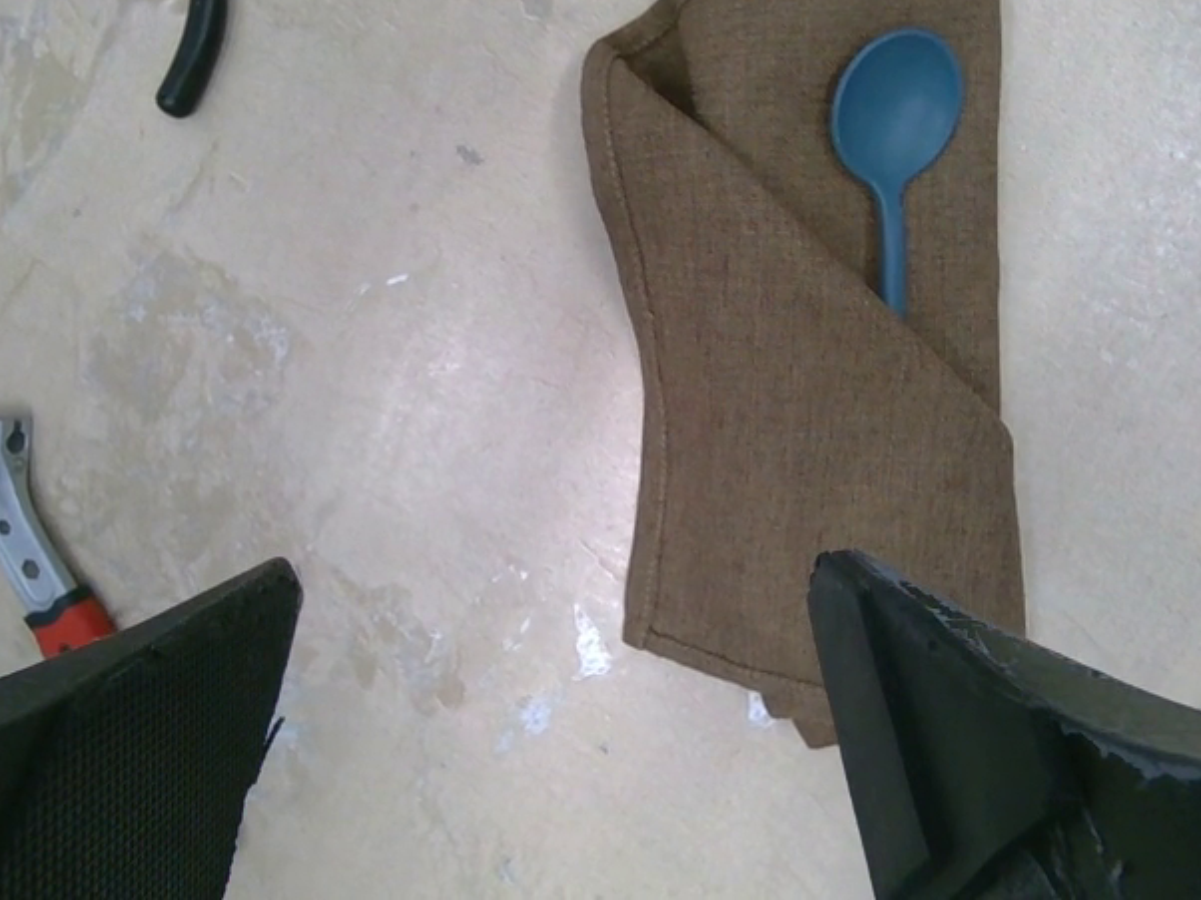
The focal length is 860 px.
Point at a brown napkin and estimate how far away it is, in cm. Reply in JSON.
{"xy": [824, 430], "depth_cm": 27.5}
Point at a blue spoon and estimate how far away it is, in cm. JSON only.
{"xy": [900, 82], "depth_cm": 25.5}
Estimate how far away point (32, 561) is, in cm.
36.0
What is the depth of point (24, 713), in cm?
8.0
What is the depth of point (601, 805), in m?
0.34
